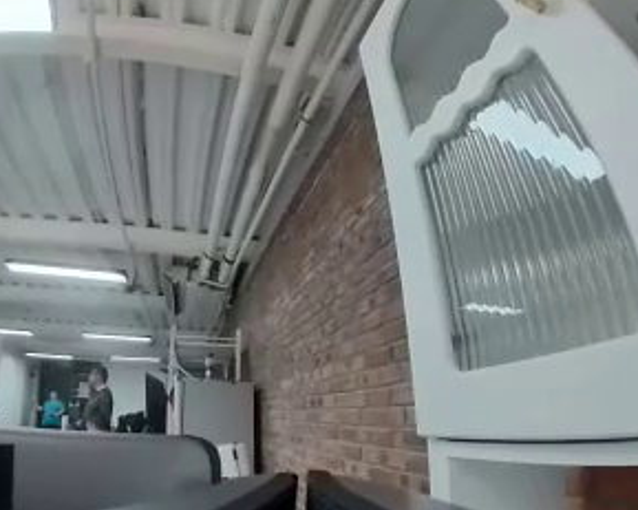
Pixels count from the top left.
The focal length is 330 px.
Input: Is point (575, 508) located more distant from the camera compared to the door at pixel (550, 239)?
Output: yes
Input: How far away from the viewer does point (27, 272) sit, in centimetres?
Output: around 253.1 centimetres
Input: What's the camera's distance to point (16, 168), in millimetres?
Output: around 1984 millimetres
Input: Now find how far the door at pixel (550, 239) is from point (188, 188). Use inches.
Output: around 102.9 inches
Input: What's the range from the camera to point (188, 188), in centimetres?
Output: around 250.5 centimetres
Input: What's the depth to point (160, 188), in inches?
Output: around 97.8 inches
